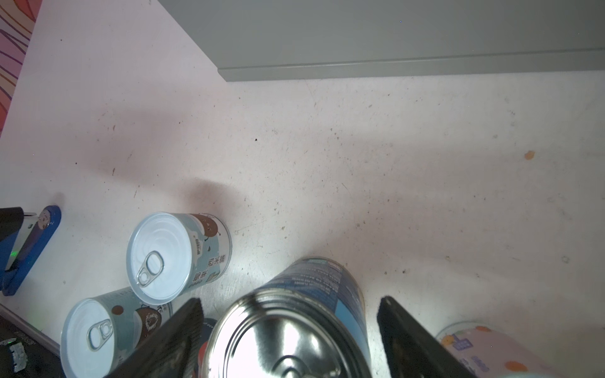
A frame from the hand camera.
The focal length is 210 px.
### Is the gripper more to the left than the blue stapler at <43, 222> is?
No

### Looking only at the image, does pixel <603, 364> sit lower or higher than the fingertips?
Lower

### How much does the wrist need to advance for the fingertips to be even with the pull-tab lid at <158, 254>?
3.4 inches

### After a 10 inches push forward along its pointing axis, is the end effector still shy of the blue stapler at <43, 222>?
No

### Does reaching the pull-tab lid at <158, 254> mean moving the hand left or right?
Left

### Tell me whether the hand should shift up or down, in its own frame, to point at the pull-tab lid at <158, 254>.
Down

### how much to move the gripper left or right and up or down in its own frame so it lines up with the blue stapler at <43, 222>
14.6 inches left and 3.9 inches down

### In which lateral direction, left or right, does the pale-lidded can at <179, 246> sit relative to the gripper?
Left

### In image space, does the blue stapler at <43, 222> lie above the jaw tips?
Yes

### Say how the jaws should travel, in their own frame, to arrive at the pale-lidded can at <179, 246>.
3.7 inches left, 1.5 inches down and 3.3 inches forward

